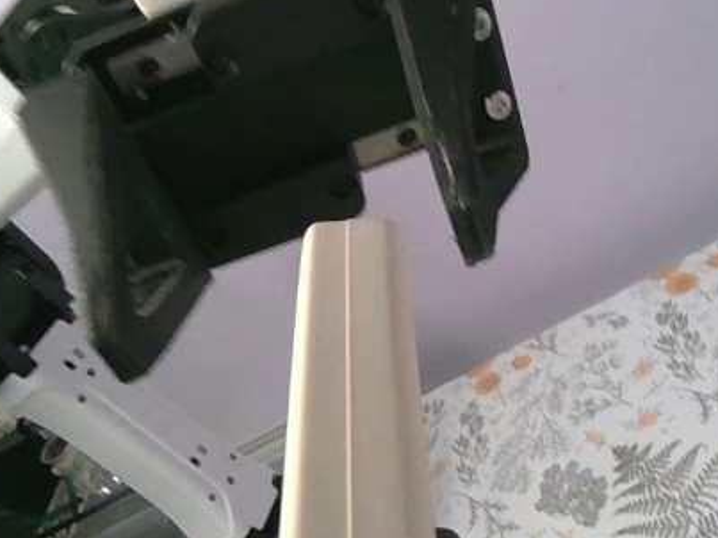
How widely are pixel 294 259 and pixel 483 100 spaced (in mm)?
621

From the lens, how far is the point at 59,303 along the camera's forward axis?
480 mm

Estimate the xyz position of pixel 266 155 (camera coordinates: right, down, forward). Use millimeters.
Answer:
(-26, -31, 216)

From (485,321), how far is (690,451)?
12.10 inches

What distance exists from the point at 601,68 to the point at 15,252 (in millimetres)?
522

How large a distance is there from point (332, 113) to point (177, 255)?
58mm

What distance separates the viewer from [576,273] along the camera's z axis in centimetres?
80.6

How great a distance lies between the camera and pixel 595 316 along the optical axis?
0.743m

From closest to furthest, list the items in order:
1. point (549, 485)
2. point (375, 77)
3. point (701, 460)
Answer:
1. point (375, 77)
2. point (701, 460)
3. point (549, 485)

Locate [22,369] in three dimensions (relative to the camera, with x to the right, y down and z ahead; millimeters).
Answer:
(-199, 60, 450)

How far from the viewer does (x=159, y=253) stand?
197 mm

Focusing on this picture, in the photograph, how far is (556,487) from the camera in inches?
23.82

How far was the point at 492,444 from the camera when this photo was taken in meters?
0.688

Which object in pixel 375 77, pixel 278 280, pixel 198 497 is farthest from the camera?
pixel 278 280

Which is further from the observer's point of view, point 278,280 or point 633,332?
point 278,280

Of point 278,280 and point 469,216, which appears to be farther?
point 278,280

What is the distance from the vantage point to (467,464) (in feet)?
2.256

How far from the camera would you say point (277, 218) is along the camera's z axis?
0.725 feet

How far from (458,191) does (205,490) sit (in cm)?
41.9

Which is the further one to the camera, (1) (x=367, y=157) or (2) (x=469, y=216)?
(1) (x=367, y=157)

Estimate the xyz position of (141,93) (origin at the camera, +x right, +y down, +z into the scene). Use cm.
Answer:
(-5.9, -4.7, 21.0)

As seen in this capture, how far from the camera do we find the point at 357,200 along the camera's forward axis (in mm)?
220

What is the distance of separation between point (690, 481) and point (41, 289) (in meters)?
0.460
